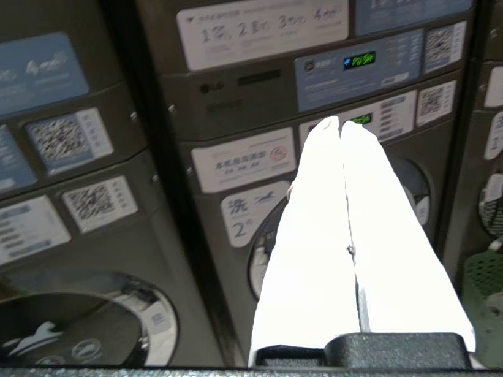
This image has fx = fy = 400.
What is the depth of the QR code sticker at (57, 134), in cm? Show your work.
Physical size ≈ 6.7 cm
Opposite edges: (54, 119), (64, 158)
Size in the image = sqrt((64 - 54)^2 + (158 - 119)^2) = 40 px
Distance from the camera = focal length * physical size / size in the image = 400 * 6.7 / 40 = 67.0 cm
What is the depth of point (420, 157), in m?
1.023
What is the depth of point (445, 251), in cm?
132.7
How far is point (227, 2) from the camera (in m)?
0.621
